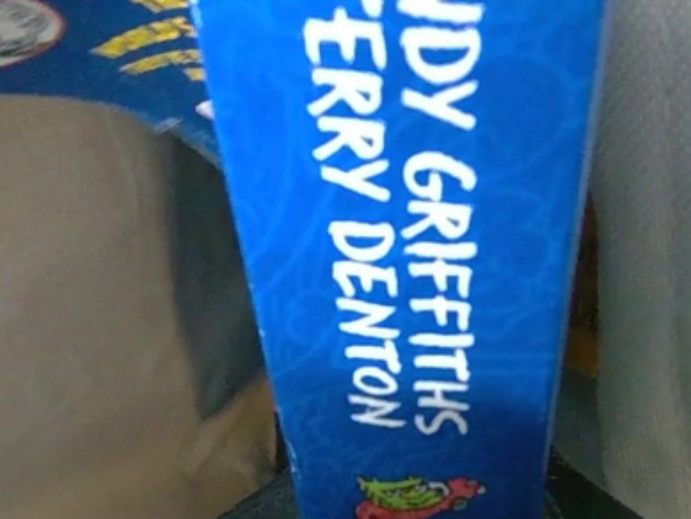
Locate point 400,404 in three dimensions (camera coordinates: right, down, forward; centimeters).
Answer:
(0.5, 1.4, 7.4)

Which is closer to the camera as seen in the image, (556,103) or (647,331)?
(556,103)

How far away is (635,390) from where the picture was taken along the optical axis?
0.466 ft

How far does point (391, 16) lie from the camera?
0.05 m

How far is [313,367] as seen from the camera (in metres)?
0.07

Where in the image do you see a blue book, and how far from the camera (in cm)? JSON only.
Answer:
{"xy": [423, 251], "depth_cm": 6.3}

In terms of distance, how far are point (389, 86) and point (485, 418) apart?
35 millimetres

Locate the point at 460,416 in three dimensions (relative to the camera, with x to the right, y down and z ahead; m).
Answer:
(0.011, 0.015, 0.074)

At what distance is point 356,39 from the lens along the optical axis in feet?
0.18

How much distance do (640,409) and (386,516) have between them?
7.9 cm

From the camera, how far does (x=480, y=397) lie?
0.07 metres

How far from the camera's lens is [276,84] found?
56 mm

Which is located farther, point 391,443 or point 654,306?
point 654,306

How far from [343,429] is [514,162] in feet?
0.11

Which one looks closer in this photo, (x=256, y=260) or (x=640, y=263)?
(x=256, y=260)

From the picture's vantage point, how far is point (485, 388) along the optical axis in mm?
71

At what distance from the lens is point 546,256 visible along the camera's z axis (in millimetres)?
62

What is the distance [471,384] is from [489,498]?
0.055 ft
